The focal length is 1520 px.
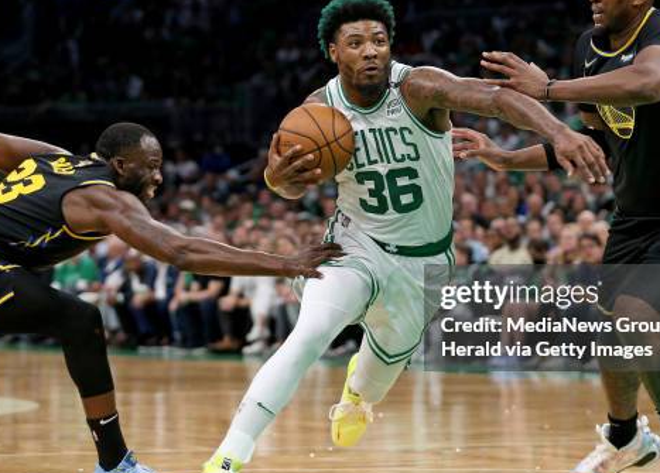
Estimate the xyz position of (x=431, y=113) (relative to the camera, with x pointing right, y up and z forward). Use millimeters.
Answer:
(480, 579, 7128)

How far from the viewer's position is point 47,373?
623 inches

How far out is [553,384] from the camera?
47.1 ft

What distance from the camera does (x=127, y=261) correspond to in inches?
804

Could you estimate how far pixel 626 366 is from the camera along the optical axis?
23.4 feet

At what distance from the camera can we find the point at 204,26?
29298 mm

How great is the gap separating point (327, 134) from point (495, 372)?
9.43 m

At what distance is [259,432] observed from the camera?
6.57 meters

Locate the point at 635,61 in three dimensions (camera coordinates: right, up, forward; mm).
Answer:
(1324, 760, 6546)

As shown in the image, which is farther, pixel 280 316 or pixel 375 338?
pixel 280 316

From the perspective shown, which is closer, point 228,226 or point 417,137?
point 417,137

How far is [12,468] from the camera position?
8.25 m

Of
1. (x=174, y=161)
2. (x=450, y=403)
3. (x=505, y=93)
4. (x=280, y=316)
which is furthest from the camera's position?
(x=174, y=161)

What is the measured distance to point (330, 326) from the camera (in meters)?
6.73

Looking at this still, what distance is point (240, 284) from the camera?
1857cm

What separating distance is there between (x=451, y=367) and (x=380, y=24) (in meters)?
9.56

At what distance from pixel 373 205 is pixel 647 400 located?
6.43 m

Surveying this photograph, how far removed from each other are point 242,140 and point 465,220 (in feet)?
31.0

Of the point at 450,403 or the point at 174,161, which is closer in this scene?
the point at 450,403

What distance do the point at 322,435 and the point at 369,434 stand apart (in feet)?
1.06

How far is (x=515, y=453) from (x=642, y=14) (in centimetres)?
315

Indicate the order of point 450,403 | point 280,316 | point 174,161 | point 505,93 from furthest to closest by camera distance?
point 174,161
point 280,316
point 450,403
point 505,93

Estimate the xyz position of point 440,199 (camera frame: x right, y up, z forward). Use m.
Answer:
(0.53, 0.18, 7.27)
